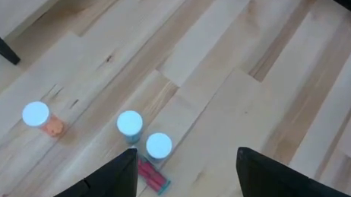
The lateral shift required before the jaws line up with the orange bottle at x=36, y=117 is 142 mm to the left.
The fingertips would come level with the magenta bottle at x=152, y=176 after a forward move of 153 mm.
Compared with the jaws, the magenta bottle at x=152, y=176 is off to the left.
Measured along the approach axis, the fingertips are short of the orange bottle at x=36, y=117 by 136 mm.
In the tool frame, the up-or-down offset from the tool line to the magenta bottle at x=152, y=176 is 111 mm down.
